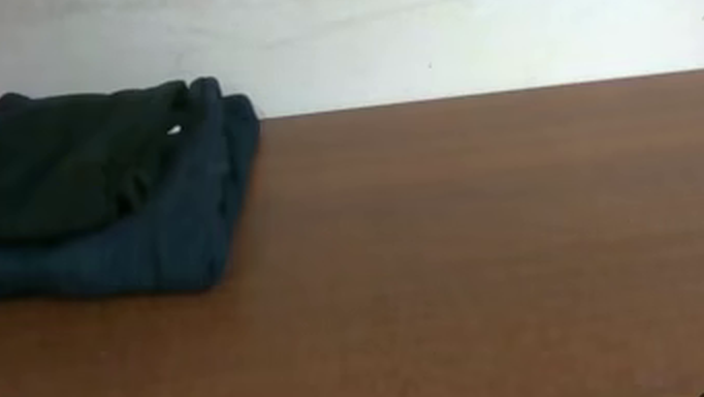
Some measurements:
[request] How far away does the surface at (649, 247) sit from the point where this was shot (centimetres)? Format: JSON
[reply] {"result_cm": 41.0}
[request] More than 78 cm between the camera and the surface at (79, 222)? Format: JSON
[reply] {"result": false}
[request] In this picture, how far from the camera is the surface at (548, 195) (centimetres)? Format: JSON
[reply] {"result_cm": 47.2}
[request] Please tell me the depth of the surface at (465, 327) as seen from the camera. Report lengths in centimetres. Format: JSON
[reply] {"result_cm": 36.3}
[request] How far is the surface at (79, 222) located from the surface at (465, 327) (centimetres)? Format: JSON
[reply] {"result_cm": 22.9}
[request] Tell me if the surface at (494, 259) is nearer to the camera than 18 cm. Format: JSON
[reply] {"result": false}
